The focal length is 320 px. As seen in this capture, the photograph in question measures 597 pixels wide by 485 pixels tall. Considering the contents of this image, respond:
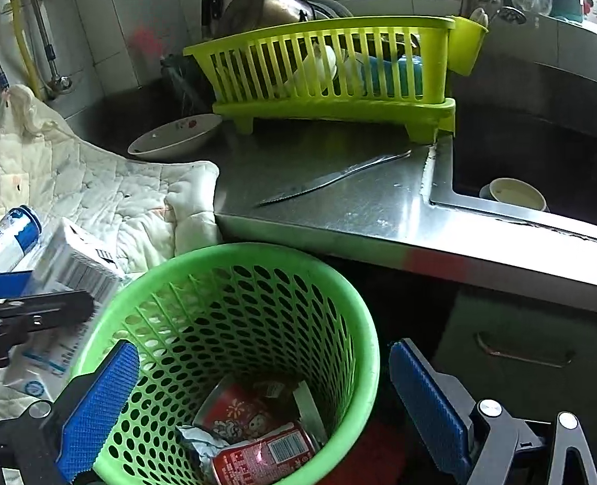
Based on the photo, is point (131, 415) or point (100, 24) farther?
point (100, 24)

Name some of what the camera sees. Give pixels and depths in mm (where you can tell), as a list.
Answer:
- red can (257, 458): 280 mm
- sink (551, 169)

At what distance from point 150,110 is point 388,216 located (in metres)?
0.646

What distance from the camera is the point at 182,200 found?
34.3cm

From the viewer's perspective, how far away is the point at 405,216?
29.6cm

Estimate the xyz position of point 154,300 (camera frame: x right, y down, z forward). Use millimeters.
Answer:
(-158, 64, 326)

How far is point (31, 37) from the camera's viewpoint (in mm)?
437

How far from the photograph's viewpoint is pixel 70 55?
0.563 m

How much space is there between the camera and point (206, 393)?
0.415 m

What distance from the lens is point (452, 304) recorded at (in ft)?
0.951

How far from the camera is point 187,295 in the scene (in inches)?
13.71

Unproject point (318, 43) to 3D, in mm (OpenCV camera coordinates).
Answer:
(35, -275, 386)

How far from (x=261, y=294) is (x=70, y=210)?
32.8 cm

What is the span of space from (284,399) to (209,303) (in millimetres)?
153

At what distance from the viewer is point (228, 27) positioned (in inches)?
17.56

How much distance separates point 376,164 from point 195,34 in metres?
0.716

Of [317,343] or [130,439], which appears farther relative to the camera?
[317,343]

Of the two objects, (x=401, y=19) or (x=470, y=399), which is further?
(x=401, y=19)
